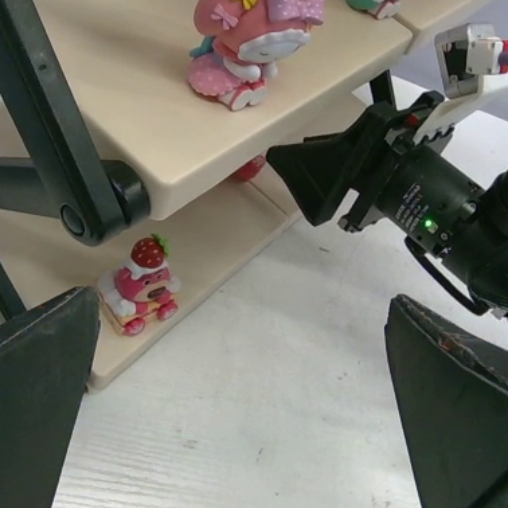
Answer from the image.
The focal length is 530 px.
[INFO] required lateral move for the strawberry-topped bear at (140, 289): Left
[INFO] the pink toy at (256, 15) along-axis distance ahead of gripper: 4.2 in
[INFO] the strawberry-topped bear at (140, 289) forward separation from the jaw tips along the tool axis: 4.5 in
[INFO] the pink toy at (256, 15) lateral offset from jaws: Right 0.1 in
